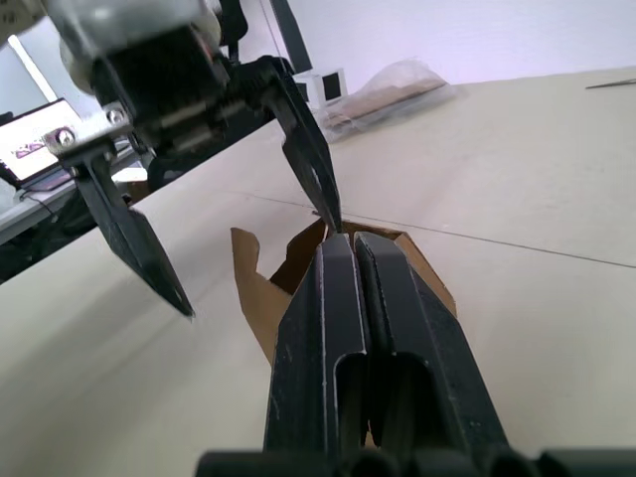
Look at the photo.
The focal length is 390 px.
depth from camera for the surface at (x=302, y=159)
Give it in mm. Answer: ~183 mm
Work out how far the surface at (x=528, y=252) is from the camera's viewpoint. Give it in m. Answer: ~0.27 m
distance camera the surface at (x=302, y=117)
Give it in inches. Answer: ~7 in
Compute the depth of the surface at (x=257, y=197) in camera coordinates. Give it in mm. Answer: ~526 mm
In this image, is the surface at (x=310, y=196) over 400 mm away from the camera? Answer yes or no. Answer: no
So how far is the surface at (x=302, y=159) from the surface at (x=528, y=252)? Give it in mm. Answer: ~186 mm
